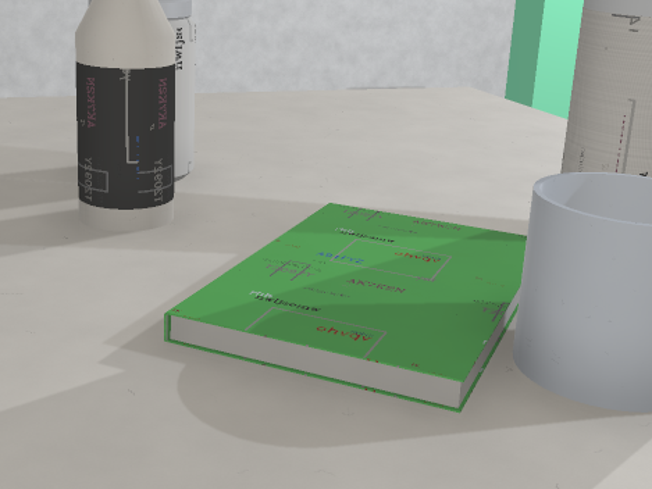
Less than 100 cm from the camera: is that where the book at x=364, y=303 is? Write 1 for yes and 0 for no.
1
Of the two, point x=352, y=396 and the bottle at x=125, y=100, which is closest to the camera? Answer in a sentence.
Point x=352, y=396 and the bottle at x=125, y=100 differ in depth, and the closer of them is point x=352, y=396.
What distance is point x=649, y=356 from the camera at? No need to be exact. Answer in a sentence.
The camera is separated from point x=649, y=356 by 42 cm.
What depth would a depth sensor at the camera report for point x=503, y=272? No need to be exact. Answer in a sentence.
Seen from the camera, point x=503, y=272 lies at a depth of 54 cm.
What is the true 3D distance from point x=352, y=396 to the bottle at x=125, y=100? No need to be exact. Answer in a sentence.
The distance separating point x=352, y=396 and the bottle at x=125, y=100 is roughly 27 cm.
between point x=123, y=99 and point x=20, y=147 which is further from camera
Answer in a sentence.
From the camera's viewpoint, the farther of point x=123, y=99 and point x=20, y=147 is point x=20, y=147.
